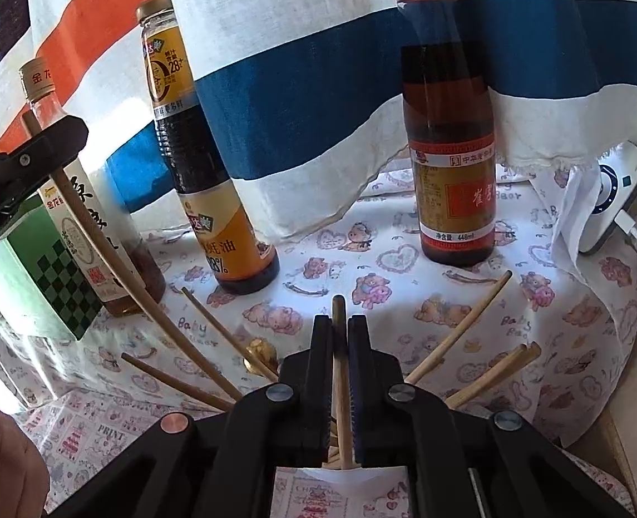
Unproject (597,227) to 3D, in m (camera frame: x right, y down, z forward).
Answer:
(0.213, -0.020, 0.196)

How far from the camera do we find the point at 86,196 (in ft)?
0.760

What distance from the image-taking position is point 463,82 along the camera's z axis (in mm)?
177

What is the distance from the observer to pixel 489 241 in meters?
0.239

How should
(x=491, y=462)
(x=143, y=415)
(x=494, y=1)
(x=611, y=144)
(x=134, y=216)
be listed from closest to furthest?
(x=491, y=462)
(x=494, y=1)
(x=611, y=144)
(x=134, y=216)
(x=143, y=415)

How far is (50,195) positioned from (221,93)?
19.3 cm

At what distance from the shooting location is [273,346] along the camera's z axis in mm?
258

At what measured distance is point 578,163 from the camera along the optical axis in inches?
6.85

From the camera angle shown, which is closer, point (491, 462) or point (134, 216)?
point (491, 462)

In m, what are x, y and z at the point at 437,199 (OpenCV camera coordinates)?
(0.082, -0.041, 0.224)

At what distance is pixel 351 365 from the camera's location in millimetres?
97

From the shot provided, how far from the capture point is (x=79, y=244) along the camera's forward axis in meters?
0.251

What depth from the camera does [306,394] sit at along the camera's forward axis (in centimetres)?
8.3

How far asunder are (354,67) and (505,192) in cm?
19.8

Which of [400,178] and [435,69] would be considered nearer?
[435,69]

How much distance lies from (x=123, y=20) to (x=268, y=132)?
0.176 m

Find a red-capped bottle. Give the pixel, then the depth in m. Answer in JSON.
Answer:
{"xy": [448, 112], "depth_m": 0.189}

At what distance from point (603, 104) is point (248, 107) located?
23.1 centimetres
